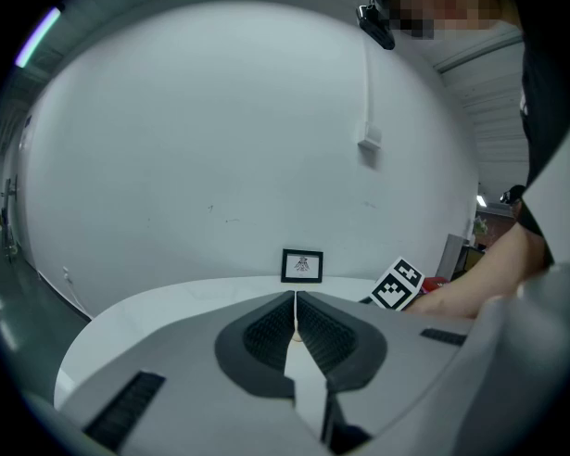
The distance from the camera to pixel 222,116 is 36.3 cm.
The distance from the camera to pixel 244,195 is 43.2 cm.
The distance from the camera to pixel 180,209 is 40.5 cm.
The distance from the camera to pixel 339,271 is 54.8 cm.
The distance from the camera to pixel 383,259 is 58.2 cm.
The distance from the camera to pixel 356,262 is 55.5 cm.
